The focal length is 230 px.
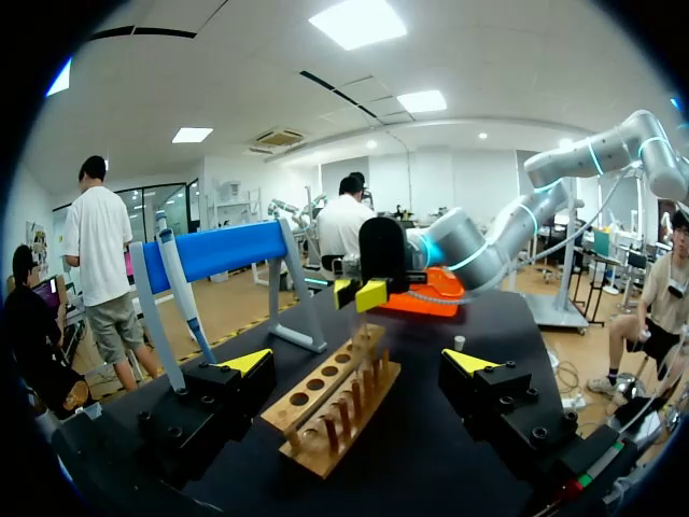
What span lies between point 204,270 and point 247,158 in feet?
17.574

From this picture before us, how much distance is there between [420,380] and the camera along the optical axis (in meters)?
0.347

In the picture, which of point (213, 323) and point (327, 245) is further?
point (213, 323)

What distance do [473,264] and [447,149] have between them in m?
5.231

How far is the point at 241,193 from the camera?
441.5 cm

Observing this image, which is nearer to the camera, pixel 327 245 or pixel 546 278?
pixel 327 245

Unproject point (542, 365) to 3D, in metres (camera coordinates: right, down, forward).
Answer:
(0.362, 0.186, 0.305)

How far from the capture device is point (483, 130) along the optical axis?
3078 millimetres

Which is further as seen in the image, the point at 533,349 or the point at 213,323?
the point at 213,323

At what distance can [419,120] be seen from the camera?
10.457ft

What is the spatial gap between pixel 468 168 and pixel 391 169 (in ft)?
6.169

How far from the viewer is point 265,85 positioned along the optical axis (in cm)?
180.9

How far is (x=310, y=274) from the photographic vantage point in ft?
9.685

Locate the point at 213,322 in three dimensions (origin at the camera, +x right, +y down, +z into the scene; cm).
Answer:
(-158.1, 58.6, 214.5)

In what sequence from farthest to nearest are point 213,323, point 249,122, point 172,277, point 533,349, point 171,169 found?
point 171,169
point 249,122
point 213,323
point 533,349
point 172,277

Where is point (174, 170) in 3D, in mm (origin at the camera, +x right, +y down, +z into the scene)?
(-4285, -2350, 3763)

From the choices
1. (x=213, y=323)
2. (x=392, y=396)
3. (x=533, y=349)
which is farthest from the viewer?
(x=213, y=323)

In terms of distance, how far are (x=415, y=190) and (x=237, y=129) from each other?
13.154 ft

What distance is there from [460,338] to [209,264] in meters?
0.469

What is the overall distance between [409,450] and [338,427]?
3.84 inches

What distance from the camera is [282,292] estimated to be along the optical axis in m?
3.044

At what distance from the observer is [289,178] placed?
17.943 feet

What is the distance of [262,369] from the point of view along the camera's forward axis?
9.1cm
